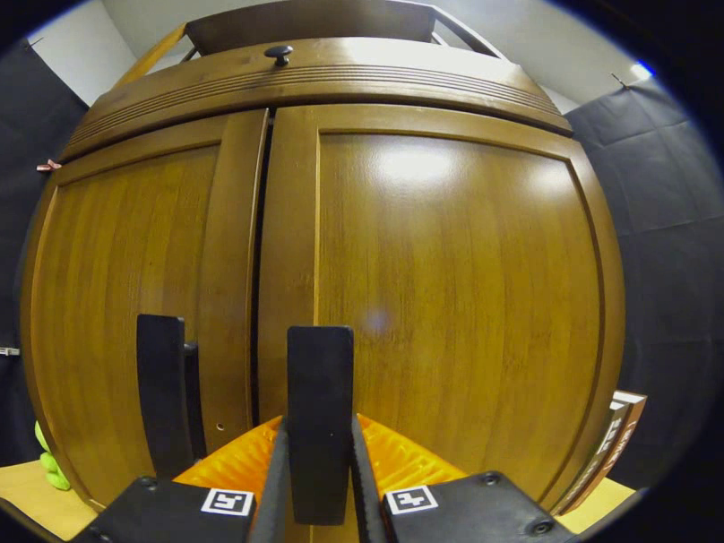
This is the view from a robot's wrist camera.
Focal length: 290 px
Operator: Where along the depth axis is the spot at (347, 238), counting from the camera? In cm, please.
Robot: 16.5 centimetres
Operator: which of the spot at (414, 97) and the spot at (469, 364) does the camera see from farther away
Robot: the spot at (414, 97)
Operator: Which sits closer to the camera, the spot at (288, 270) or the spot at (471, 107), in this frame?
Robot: the spot at (288, 270)
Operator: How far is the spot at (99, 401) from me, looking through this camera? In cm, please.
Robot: 12.9 centimetres
